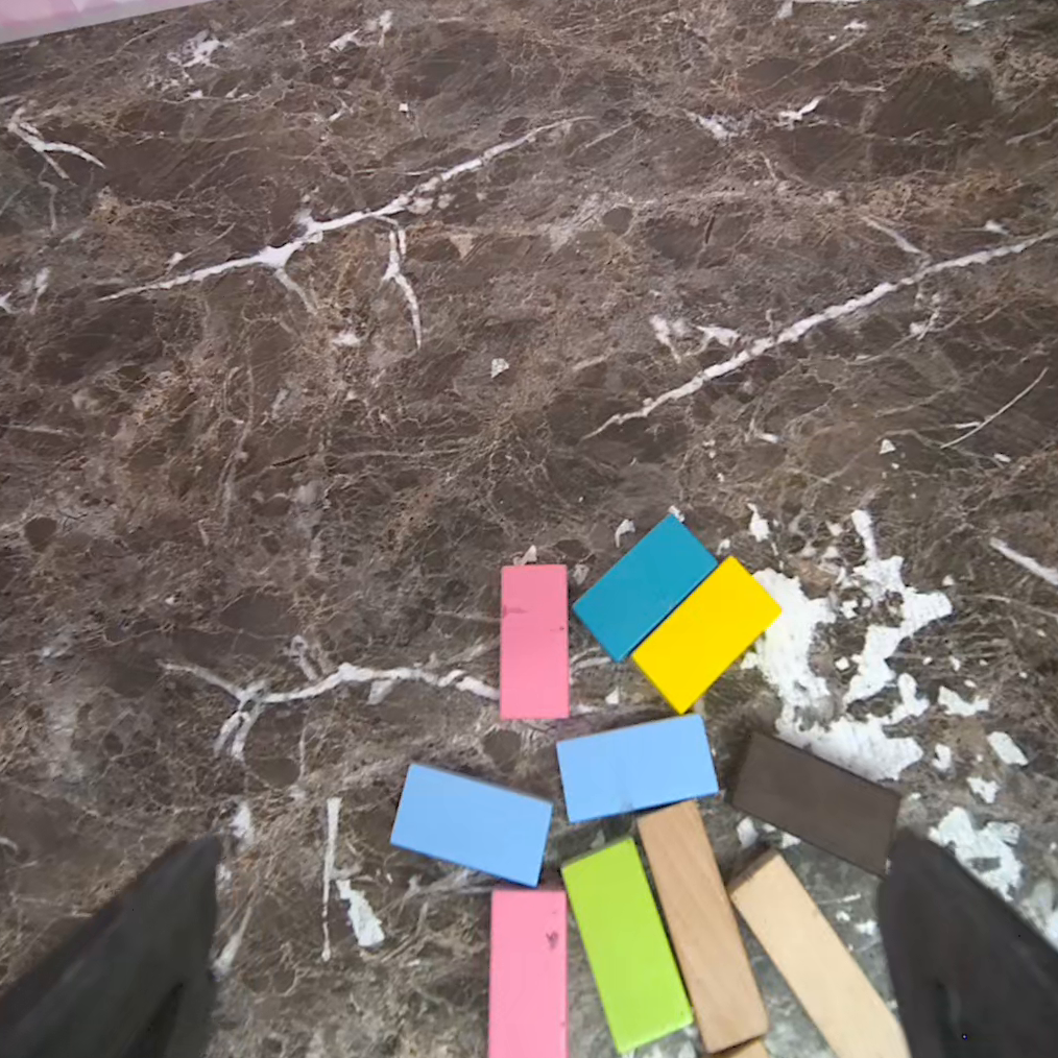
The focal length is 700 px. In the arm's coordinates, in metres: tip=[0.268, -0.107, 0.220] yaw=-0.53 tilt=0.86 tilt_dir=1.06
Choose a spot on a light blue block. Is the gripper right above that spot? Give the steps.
Light blue block: at (629, 770)
Going straight down, the gripper lands at: (564, 818)
Offset right in the image ≈ 0.025 m
Offset up in the image ≈ 0.016 m
Image right, in the arm's axes = (cos(yaw), sin(yaw)) = (cos(-0.53), sin(-0.53)) = (0.863, -0.506)
Image up, in the arm's axes = (-sin(yaw), cos(yaw)) = (0.506, 0.863)
Move = offset right × image right + offset up × image up = 0.025 × (0.863, -0.506) + 0.016 × (0.506, 0.863) = (0.030, 0.001) m
Target = tip + move = (0.268, -0.107) + (0.030, 0.001) = (0.298, -0.106) m
Distance to move = √(0.030² + 0.001²) = 0.030 m
Lined up (within 0.02 m)? 0.030 ≥ 0.02, so no
